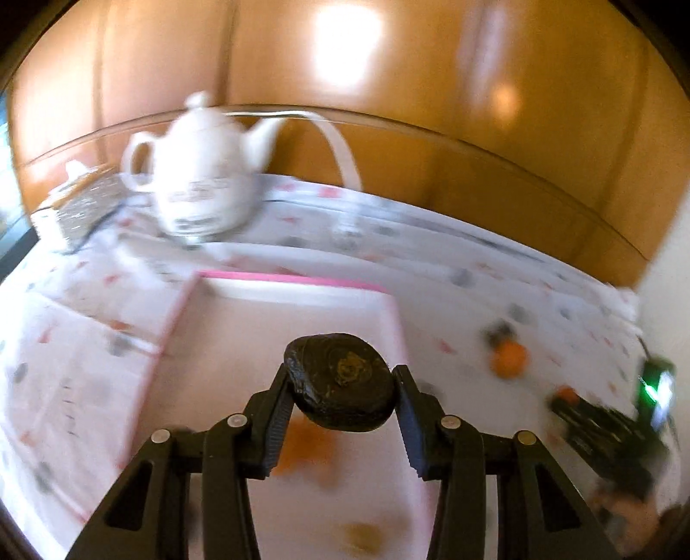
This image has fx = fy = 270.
**Not the length, the width: how wide is the dark round fruit?
A. 1.9 centimetres B. 4.0 centimetres**
B

